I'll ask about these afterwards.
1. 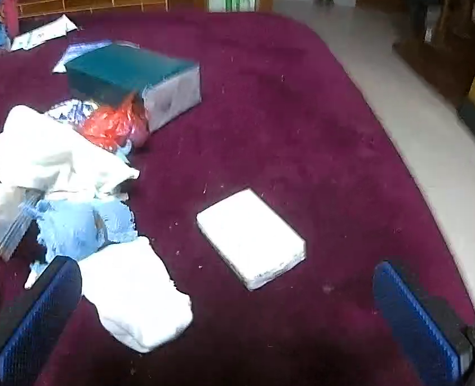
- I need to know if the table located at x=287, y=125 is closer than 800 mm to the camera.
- Yes.
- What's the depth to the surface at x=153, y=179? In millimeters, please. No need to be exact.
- 291 mm.
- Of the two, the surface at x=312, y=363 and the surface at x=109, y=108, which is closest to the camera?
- The surface at x=312, y=363.
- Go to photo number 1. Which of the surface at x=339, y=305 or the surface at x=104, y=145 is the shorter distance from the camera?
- The surface at x=339, y=305.
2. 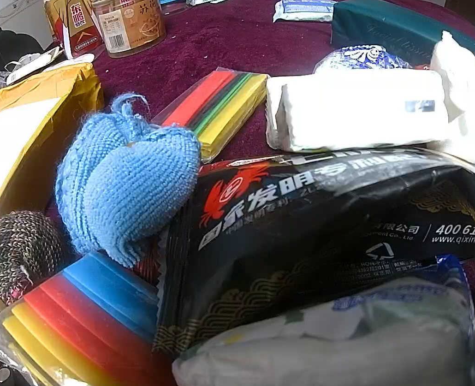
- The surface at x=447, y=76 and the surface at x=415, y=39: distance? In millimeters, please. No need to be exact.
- 154 mm.
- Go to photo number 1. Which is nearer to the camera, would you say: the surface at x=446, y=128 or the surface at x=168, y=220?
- The surface at x=168, y=220.
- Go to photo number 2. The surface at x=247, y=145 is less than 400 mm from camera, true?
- Yes.
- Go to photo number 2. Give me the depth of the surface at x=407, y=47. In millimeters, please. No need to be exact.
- 189 mm.
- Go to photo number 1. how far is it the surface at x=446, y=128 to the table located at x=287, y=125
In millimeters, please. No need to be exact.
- 1962 mm.
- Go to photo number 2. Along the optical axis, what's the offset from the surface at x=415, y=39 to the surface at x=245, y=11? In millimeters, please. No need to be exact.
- 177 mm.
